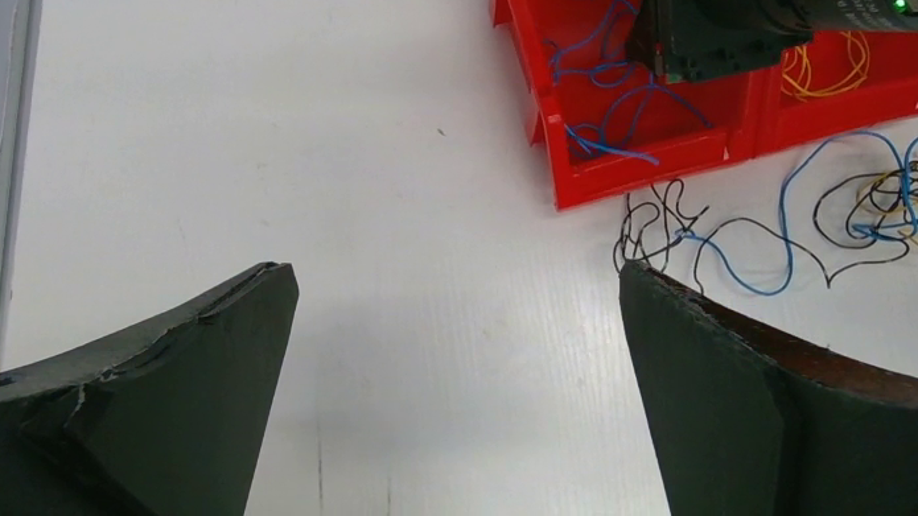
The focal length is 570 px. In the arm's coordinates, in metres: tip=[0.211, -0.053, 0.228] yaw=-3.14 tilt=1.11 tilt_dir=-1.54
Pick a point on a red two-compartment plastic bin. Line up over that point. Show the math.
Red two-compartment plastic bin: pixel (917, 60)
Going straight down, the gripper lands at: (475, 318)
Offset right in the picture ≈ 0.260 m
Offset up in the picture ≈ 0.146 m
Picture right, in the arm's axes = (cos(yaw), sin(yaw)) = (cos(-3.14), sin(-3.14)) = (-1.000, -0.002)
Picture up, in the arm's axes = (-sin(yaw), cos(yaw)) = (0.002, -1.000)
Move = offset right × picture right + offset up × picture up = 0.260 × (-1.000, -0.002) + 0.146 × (0.002, -1.000) = (-0.260, -0.147) m
New position = tip + move = (0.211, -0.053) + (-0.260, -0.147) = (-0.049, -0.200) m
Length of the move = √((-0.260)² + (-0.147)²) = 0.299 m
Already lined up (within 0.02 m)? 0.299 ≥ 0.02, so no
